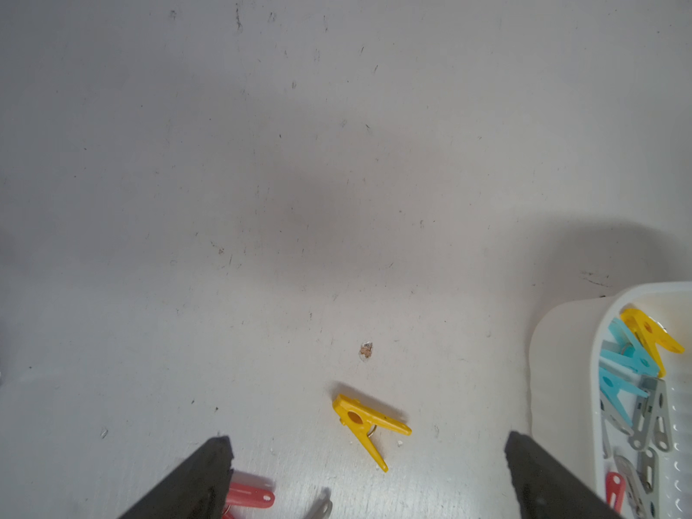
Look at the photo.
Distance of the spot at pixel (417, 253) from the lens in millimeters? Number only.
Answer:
220
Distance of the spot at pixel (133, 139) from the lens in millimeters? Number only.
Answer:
188
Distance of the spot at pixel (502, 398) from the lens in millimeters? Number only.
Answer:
222
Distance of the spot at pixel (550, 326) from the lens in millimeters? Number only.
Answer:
214
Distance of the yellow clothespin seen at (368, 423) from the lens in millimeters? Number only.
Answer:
195
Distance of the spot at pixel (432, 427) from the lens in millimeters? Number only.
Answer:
209
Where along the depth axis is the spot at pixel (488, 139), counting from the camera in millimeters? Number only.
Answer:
243
